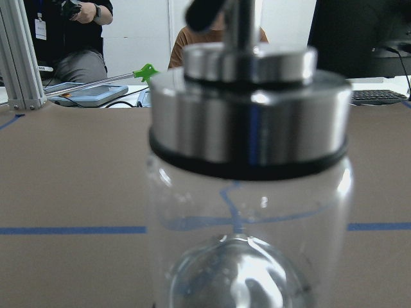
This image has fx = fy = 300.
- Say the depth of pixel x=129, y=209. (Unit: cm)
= 31.3
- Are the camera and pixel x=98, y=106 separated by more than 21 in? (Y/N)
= Y
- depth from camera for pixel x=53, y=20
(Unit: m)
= 1.419
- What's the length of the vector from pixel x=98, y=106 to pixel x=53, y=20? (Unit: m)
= 0.736
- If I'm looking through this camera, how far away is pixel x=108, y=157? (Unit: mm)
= 426
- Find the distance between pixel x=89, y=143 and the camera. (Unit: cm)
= 47.2
